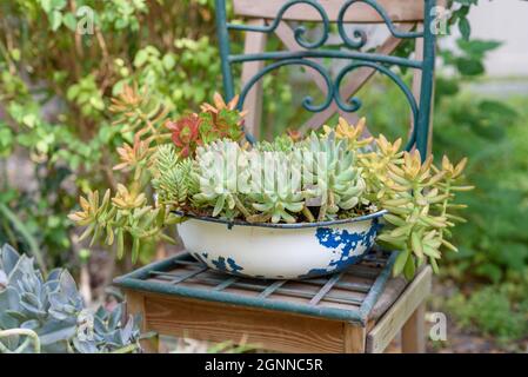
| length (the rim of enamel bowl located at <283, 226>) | 0.29 metres |
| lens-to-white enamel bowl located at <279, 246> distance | 1.47 metres |
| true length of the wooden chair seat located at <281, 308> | 0.42 metres |
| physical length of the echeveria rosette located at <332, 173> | 0.11 metres |
